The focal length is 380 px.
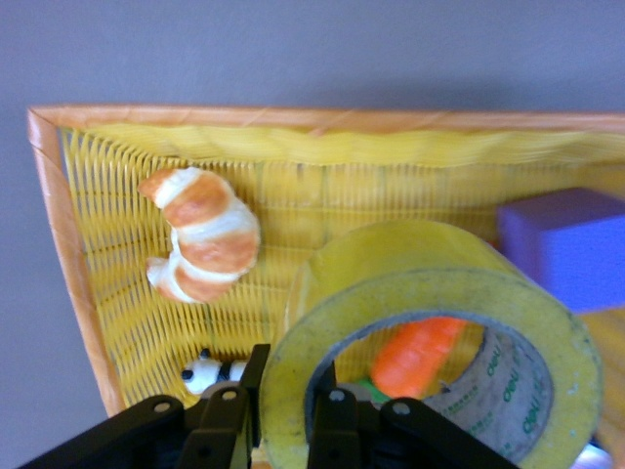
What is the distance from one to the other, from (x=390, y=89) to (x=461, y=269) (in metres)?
0.183

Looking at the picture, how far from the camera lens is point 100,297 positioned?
0.259 m

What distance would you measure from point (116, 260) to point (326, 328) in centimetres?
21.0

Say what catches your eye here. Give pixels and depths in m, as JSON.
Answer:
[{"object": "croissant", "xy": [199, 234], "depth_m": 0.240}, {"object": "tape", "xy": [421, 283], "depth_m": 0.112}]

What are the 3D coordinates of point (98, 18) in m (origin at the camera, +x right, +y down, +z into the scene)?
(-0.142, -0.144, 0.245)

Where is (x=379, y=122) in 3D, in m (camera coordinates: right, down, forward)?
(0.034, -0.062, 0.203)

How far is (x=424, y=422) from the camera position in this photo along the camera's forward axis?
103 mm

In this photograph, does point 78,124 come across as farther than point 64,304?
No

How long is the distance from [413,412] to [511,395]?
62 millimetres

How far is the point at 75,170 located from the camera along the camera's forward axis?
0.230 m

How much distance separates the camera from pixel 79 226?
0.239 m

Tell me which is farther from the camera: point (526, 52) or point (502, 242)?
point (502, 242)

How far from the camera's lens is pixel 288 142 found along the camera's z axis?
0.753ft

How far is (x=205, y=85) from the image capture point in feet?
0.847

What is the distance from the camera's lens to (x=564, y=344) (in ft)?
0.377

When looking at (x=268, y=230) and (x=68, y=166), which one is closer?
(x=68, y=166)

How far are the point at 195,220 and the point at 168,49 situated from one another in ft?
0.386

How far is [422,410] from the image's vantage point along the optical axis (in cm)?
10.9
